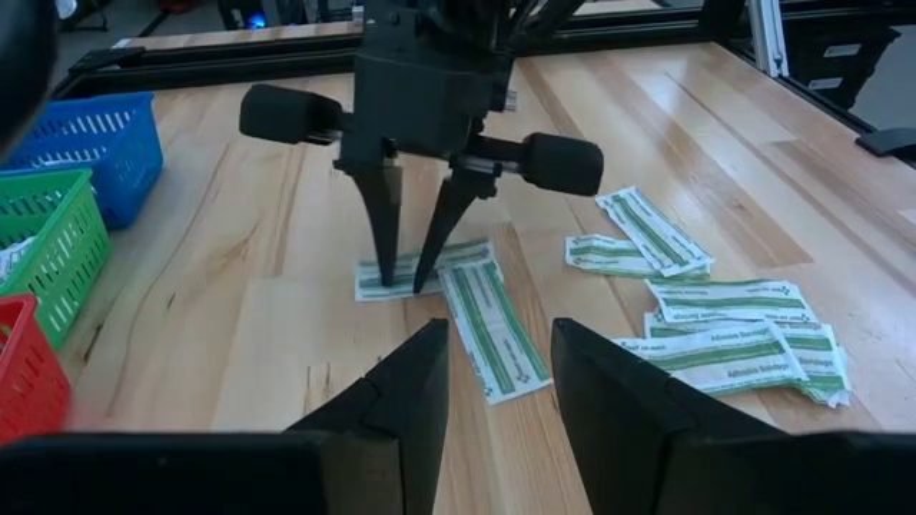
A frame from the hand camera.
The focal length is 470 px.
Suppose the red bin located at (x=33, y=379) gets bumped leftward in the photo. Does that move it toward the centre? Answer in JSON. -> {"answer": "no"}
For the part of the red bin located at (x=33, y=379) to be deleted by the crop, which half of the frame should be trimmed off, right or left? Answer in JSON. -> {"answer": "left"}
